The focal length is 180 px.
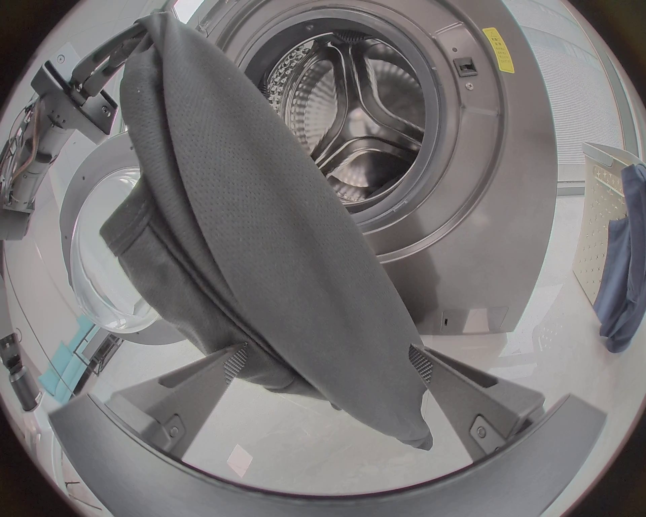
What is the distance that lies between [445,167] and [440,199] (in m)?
0.04

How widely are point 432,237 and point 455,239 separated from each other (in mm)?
32

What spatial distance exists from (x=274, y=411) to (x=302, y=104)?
32.81 inches

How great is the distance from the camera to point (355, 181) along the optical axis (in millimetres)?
506

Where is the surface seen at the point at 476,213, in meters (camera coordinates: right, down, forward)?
(0.188, -0.055, 0.168)

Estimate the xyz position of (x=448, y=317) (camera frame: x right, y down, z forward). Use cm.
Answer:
(24.4, 11.6, 28.8)

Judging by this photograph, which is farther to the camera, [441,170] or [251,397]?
[251,397]

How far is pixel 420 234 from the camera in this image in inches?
9.01

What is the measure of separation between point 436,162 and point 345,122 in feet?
1.14

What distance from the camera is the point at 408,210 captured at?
8.41 inches

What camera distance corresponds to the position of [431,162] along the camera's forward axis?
16.2 centimetres

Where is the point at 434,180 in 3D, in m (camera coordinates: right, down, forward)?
(0.132, -0.092, 0.176)

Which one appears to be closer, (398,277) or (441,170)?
(441,170)

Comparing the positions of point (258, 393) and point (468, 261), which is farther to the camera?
point (258, 393)

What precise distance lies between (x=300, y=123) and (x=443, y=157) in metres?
0.47

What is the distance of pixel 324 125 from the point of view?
42.6cm

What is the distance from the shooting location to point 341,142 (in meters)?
0.44

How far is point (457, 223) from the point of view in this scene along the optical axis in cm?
18.7

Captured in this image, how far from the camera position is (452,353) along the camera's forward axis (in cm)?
28.9

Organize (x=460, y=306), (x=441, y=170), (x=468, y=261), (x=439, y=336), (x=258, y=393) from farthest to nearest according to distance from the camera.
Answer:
(x=258, y=393) → (x=439, y=336) → (x=460, y=306) → (x=468, y=261) → (x=441, y=170)

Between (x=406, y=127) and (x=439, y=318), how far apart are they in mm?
449

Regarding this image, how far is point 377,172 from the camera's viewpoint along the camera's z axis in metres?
0.46

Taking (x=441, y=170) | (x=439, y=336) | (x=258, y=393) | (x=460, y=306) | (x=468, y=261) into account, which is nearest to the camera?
(x=441, y=170)
